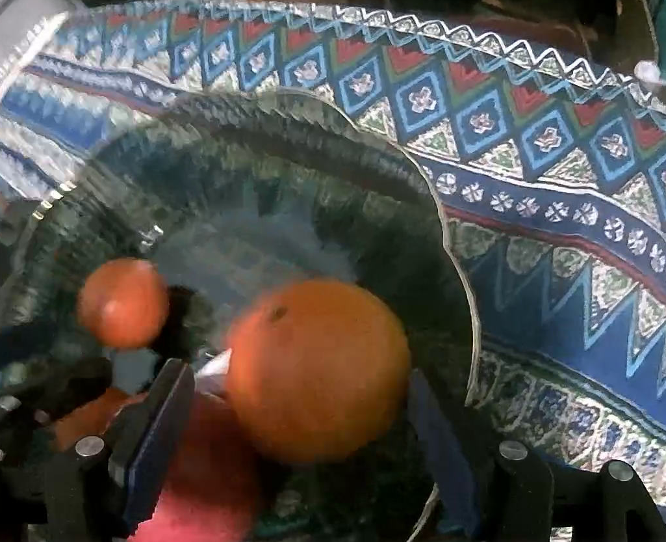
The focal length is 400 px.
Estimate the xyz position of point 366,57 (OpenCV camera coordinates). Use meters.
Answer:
(0.021, -0.123, 0.209)

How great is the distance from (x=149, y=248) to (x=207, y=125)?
0.267 feet

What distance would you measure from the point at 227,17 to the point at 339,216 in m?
0.18

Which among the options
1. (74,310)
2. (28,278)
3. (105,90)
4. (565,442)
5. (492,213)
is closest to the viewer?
(565,442)

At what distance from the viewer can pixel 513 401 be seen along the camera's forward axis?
0.432ft

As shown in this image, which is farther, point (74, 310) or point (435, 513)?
point (74, 310)

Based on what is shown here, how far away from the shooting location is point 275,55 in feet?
0.74

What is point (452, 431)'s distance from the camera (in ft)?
0.26

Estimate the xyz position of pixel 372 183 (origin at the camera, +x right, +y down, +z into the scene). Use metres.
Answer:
(0.020, -0.043, 0.194)

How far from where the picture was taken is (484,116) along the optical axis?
0.19 m

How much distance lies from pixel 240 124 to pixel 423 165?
9.6 centimetres

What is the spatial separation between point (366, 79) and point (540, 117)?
0.321 ft

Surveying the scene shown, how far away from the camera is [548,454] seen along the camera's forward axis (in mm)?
122

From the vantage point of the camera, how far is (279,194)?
205 millimetres

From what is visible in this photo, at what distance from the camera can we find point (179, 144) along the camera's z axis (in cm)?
20.2

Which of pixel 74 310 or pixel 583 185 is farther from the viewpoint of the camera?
pixel 74 310

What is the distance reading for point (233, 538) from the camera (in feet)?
0.37

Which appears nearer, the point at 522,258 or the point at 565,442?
the point at 565,442

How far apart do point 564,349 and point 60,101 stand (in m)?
0.41

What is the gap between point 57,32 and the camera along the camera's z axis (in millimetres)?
315

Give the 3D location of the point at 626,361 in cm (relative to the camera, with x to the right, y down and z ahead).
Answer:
(12.0, 3.6, 12.7)

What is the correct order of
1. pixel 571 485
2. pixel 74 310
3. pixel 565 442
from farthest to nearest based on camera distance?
pixel 74 310 > pixel 565 442 > pixel 571 485

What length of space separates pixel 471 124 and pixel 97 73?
30.2 cm
